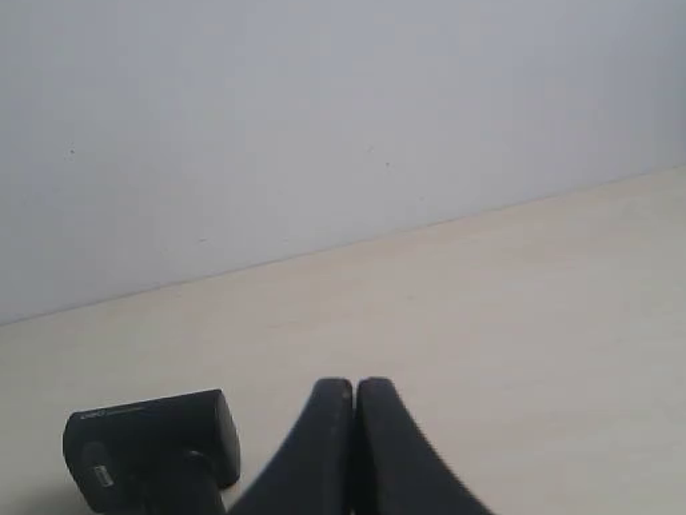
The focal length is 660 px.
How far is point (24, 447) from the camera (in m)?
0.50
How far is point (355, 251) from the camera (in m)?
0.67
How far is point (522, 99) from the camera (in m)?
0.64
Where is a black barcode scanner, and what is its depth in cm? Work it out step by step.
Location: (163, 455)
Endpoints: (82, 490), (239, 464)
Apparent size = sqrt((239 - 82)^2 + (490 - 464)^2) = 159 px
True size ≈ 9.5 cm
Depth = focal length * true size / apparent size = 660 * 9.5 / 159 = 39.4 cm
